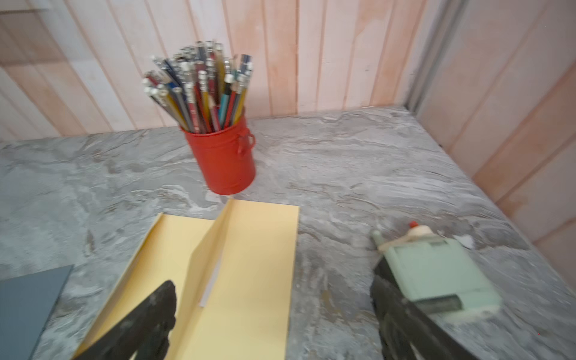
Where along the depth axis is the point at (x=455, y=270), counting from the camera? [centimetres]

Estimated at 19.0 centimeters.

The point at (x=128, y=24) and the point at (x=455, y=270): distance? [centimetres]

Just about 61.1 centimeters.

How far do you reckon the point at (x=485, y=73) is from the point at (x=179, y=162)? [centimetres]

Around 59.1 centimeters, point to point.

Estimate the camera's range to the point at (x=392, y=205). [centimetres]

It's roughly 30.7 centimeters from the lens.

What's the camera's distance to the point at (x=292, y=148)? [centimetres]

I'd estimate 41.8 centimeters.

